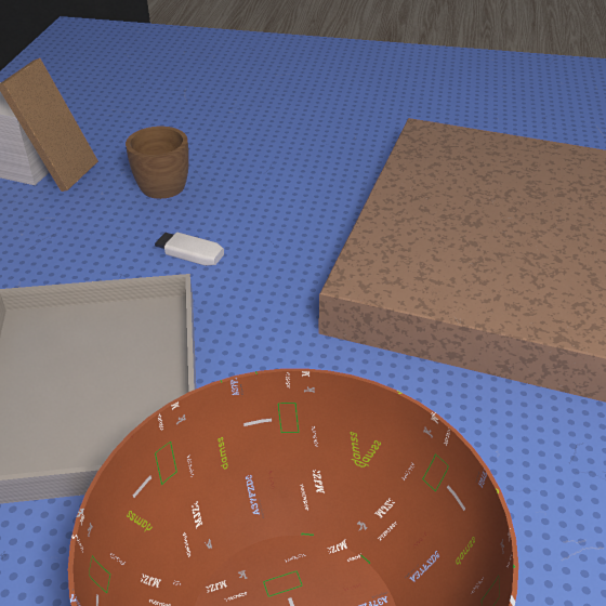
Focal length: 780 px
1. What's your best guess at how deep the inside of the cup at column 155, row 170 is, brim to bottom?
Around 3.7 cm
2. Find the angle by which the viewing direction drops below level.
Around 41 degrees
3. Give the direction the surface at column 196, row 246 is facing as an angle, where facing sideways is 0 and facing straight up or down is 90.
Around 90 degrees
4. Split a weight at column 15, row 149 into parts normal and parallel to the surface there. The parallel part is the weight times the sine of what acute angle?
Around 90 degrees
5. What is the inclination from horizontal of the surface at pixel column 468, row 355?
Around 90 degrees
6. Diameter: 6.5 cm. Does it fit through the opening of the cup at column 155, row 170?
No
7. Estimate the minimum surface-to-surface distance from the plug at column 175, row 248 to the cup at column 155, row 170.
Around 4.8 cm
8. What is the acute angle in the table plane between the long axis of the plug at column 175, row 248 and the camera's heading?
Around 67 degrees
